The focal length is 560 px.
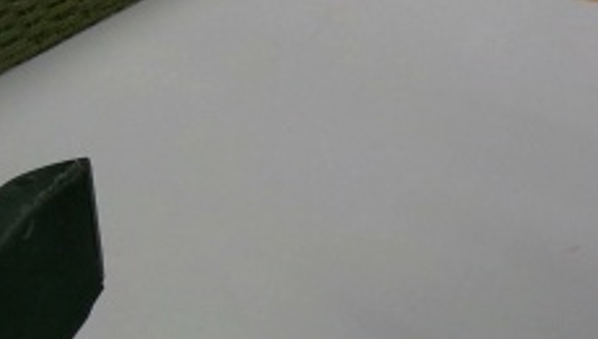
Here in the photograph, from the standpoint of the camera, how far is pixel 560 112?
305 millimetres

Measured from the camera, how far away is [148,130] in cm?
35.4

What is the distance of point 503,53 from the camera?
0.358 metres

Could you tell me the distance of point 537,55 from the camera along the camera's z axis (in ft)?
1.145

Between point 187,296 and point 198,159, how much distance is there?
9.5 centimetres

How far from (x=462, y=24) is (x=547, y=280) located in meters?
0.219

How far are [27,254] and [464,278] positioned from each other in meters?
0.197

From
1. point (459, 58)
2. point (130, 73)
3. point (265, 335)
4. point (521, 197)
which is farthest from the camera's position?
point (130, 73)

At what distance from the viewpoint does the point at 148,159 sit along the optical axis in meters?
0.333

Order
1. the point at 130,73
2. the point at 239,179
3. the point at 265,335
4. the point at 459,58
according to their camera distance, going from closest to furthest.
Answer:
the point at 265,335 < the point at 239,179 < the point at 459,58 < the point at 130,73

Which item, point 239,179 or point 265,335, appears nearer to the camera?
point 265,335

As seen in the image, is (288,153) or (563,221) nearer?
(563,221)

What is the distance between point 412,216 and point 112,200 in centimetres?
16.2

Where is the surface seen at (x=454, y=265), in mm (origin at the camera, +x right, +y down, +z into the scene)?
(67, 41, 244)

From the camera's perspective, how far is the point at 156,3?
49.8cm

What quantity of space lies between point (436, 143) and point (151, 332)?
0.562ft

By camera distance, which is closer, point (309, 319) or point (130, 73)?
point (309, 319)

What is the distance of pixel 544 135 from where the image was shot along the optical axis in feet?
0.964

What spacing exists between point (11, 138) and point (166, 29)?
0.149 m

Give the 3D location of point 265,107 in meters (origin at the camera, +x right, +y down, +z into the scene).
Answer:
(-0.021, -0.039, 0.353)

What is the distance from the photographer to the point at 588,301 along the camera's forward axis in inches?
8.68

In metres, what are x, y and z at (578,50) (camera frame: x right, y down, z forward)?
(0.177, -0.075, 0.347)

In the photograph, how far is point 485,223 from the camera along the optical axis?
258mm
